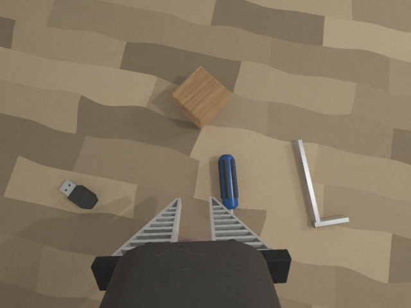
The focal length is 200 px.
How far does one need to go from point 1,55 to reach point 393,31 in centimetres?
42.3

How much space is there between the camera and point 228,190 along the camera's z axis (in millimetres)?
180

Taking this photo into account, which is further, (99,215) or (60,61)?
(60,61)

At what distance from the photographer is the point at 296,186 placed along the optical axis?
0.643ft

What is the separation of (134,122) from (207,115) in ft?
0.25

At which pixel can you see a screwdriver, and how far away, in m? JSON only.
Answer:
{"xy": [228, 182], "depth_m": 0.182}

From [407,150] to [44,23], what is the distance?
40.2cm

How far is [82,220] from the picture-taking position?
19.1cm

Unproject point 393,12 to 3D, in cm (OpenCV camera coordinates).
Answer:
(20.8, -15.6, 22.4)

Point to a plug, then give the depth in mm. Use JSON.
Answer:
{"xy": [79, 194], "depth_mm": 186}

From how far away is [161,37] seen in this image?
219 millimetres

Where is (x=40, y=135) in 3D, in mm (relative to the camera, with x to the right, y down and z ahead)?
(-166, -18, 203)

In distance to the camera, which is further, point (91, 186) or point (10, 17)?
point (10, 17)

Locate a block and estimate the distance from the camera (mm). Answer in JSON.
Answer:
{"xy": [200, 96], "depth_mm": 181}

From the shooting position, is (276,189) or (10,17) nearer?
(276,189)

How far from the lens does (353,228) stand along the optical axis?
0.19 meters

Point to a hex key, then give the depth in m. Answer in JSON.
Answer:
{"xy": [311, 193], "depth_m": 0.189}

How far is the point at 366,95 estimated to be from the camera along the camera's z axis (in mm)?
210

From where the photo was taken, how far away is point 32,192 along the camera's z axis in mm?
195

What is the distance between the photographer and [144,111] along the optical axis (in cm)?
20.7

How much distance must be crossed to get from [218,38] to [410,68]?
206 mm
